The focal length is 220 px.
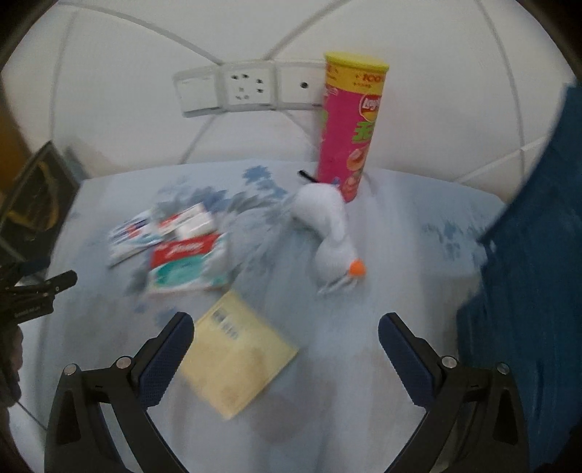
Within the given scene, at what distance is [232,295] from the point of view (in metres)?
0.23

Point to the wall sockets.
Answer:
[247,89]

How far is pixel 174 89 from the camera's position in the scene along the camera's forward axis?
26.6cm

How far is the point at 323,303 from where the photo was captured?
23.7 cm

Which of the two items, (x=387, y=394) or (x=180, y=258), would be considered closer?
(x=387, y=394)

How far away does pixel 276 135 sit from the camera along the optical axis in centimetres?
34.8

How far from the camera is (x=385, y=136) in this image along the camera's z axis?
325mm

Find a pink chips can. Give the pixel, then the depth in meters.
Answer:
(349, 124), 0.206 meters

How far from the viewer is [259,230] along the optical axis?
29.0 cm

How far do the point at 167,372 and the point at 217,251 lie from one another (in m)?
0.19

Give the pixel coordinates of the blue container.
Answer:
(535, 273)

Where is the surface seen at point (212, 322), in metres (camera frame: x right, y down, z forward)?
(-0.076, 0.078, 0.215)

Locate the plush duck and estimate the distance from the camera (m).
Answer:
(331,229), 0.231 m

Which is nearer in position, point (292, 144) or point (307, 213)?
point (307, 213)

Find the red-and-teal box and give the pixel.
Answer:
(189,266)

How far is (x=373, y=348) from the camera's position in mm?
207

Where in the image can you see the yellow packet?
[236, 357]

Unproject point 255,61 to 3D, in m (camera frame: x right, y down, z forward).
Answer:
(-0.044, -0.265, 0.238)

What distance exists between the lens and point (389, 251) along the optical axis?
0.879ft

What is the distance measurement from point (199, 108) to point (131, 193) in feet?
0.67

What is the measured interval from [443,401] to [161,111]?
47.0cm

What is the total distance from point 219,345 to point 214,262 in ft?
0.30
